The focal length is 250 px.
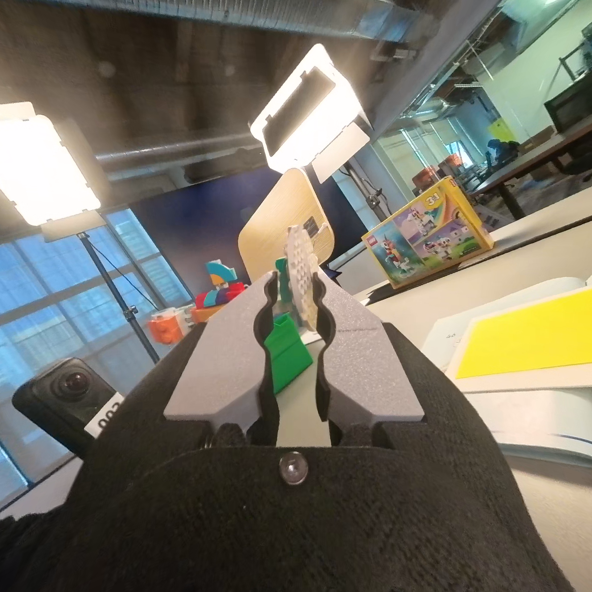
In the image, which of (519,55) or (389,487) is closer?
(389,487)

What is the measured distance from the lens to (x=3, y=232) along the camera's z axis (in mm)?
2260

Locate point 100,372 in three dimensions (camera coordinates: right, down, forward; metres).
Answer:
(-1.870, 0.725, 2.370)

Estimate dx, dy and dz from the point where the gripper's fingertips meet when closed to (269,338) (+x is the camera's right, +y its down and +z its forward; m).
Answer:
(-0.046, 0.087, 0.273)

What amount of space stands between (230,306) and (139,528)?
71 millimetres

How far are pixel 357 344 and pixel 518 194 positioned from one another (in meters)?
5.88

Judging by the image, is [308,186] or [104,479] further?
[308,186]

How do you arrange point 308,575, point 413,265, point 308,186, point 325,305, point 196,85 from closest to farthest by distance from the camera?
point 308,575, point 325,305, point 413,265, point 308,186, point 196,85

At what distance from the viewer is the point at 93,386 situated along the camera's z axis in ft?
0.67

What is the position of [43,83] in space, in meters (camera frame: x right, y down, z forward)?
(-1.903, -1.602, 1.875)

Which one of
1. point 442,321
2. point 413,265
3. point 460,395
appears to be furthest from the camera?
point 413,265

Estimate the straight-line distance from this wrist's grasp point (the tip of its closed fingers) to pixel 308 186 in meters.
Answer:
0.46

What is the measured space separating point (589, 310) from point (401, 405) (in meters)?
0.19

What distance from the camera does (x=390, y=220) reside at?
49.7 cm

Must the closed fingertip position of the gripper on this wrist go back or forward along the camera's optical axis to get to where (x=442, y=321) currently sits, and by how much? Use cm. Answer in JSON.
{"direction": "forward", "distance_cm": 13.9}

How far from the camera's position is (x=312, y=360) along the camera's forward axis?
457 millimetres

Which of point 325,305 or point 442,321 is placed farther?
point 442,321

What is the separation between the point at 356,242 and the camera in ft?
7.51

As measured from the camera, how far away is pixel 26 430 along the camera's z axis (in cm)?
202.8

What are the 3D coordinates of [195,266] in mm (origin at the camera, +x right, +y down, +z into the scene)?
(-629, -184, 1553)

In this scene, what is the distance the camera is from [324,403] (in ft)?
0.25

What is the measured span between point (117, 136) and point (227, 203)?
179.0 cm

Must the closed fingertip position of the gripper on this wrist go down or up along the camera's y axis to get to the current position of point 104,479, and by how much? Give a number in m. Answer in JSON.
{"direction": "down", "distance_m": 0.052}

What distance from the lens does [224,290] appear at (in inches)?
6.56

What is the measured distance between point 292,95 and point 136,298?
2.80 m

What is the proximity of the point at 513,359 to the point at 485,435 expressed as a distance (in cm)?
14.7

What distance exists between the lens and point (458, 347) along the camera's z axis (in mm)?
221
